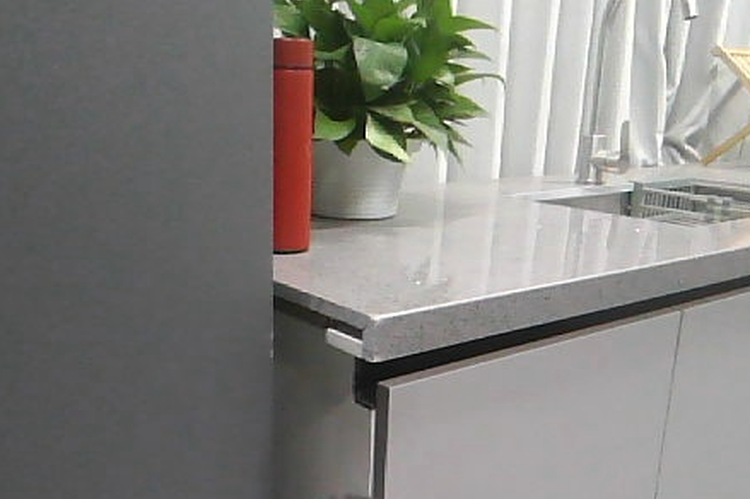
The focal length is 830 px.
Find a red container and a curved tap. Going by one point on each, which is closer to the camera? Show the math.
Red container: pixel (292, 192), depth ≈ 94.4 cm
Curved tap: pixel (591, 161), depth ≈ 170.3 cm
Depths: 94.4 < 170.3
Closer to the camera: red container
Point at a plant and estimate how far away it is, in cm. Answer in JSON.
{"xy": [390, 76], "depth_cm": 105.8}
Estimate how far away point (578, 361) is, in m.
0.897
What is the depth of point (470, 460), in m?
0.828
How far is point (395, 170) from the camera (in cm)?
120.1
